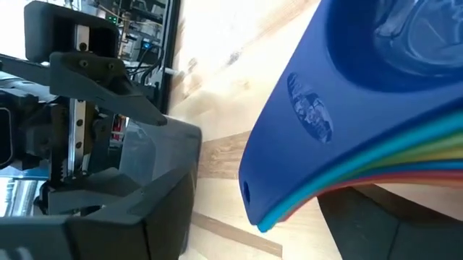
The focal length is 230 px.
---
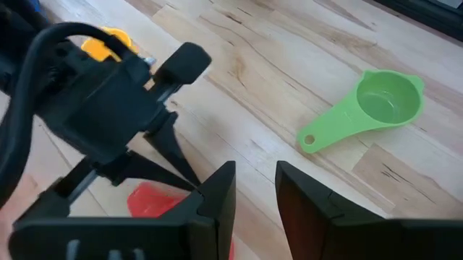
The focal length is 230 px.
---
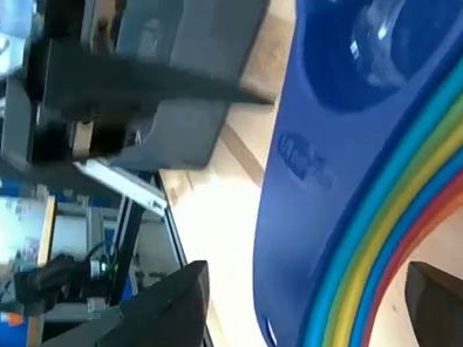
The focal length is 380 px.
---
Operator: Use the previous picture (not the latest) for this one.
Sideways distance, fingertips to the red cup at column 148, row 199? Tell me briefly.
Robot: It's 104 mm to the left.
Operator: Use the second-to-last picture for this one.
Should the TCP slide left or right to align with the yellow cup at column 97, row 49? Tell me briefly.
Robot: Left.
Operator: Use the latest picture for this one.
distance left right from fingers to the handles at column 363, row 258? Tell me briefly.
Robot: 8 mm to the right to line up with the handles at column 363, row 258.
